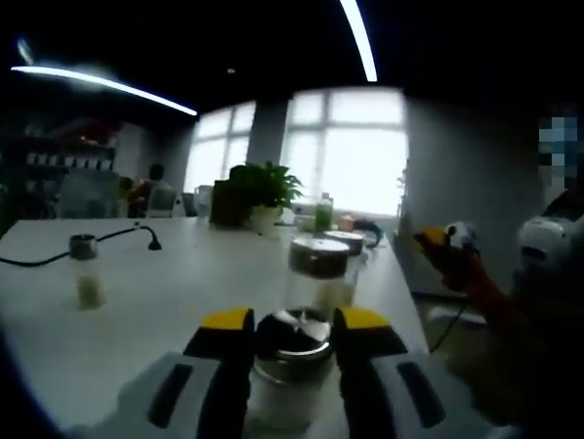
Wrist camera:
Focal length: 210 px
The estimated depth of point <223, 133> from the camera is 349.0 cm.
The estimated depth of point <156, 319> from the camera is 18.6 cm.
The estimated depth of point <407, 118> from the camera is 207.5 cm.
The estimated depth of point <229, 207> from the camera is 108.8 cm.
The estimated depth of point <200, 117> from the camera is 380.9 cm.
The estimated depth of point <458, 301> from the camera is 173.1 cm.
